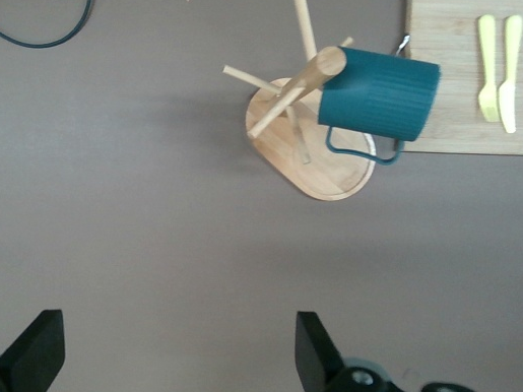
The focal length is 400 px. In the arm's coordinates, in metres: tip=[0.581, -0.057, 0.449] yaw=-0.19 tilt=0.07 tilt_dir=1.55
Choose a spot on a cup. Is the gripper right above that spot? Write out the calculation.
Cup: at (379, 94)
Where the gripper would land: (202, 219)
Offset right in the picture ≈ 0.168 m
Offset up in the picture ≈ 0.135 m
Picture right, in the arm's axes = (cos(yaw), sin(yaw)) = (cos(-0.19), sin(-0.19)) = (0.982, -0.189)
Picture up, in the arm's axes = (-sin(yaw), cos(yaw)) = (0.189, 0.982)
Move = offset right × picture right + offset up × picture up = 0.168 × (0.982, -0.189) + 0.135 × (0.189, 0.982) = (0.190, 0.101) m
New position = tip + move = (0.581, -0.057) + (0.190, 0.101) = (0.771, 0.044) m
Length of the move = √(0.190² + 0.101²) = 0.215 m
Lined up (within 0.02 m)? 0.215 ≥ 0.02, so no
